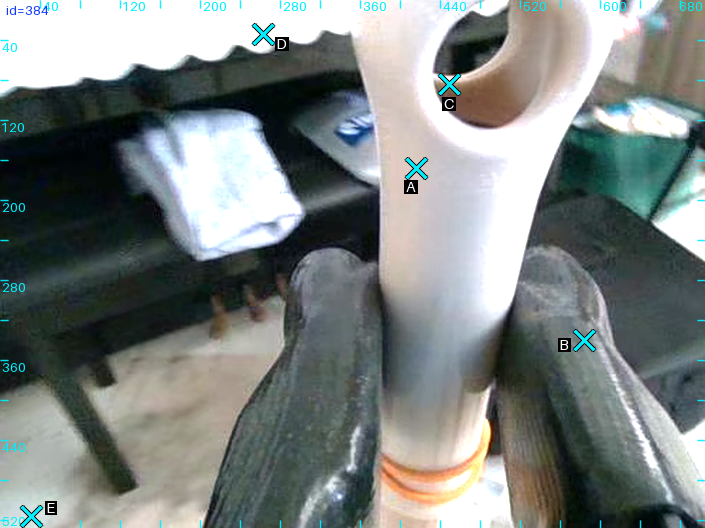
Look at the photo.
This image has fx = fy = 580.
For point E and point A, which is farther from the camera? Point E.
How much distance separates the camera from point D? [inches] 26.8 inches.
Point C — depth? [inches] 2.8 inches.
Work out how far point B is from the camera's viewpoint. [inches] 2.8 inches.
